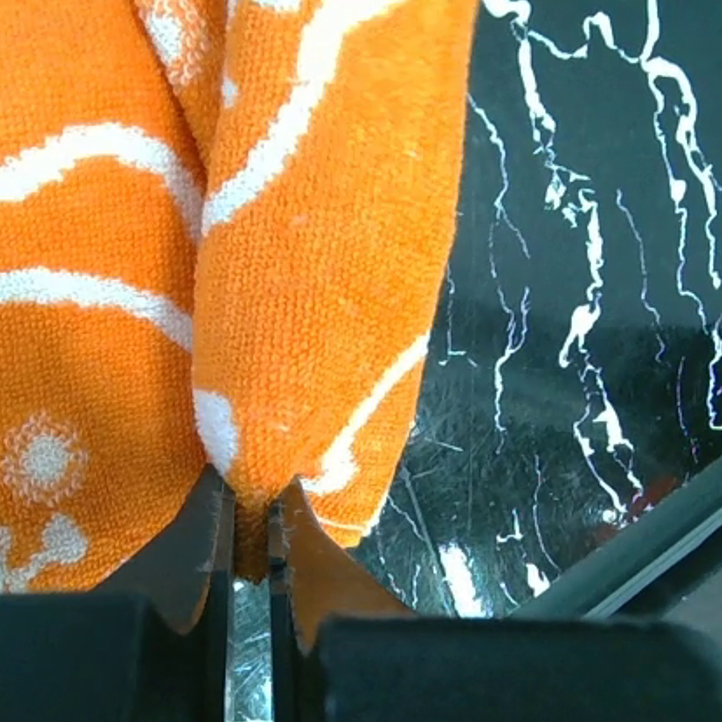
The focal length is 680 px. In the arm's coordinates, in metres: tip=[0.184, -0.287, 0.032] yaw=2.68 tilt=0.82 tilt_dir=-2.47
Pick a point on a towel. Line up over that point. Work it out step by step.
Towel: pixel (70, 242)
Spot straight below the gripper: (217, 469)
Offset right in the image ≈ -0.038 m
Offset up in the image ≈ 0.052 m
Image right, in the arm's axes = (cos(yaw), sin(yaw)) = (cos(2.68), sin(2.68)) = (-0.895, 0.445)
Image up, in the arm's axes = (-sin(yaw), cos(yaw)) = (-0.445, -0.895)
Move = offset right * image right + offset up * image up = -0.038 * (-0.895, 0.445) + 0.052 * (-0.445, -0.895) = (0.011, -0.063) m
Target = tip + move = (0.184, -0.287) + (0.011, -0.063) = (0.195, -0.350) m
Length of the move = sqrt(0.011^2 + (-0.063)^2) = 0.064 m
Lined up before moving (within 0.02 m)? 0.064 >= 0.02, so no
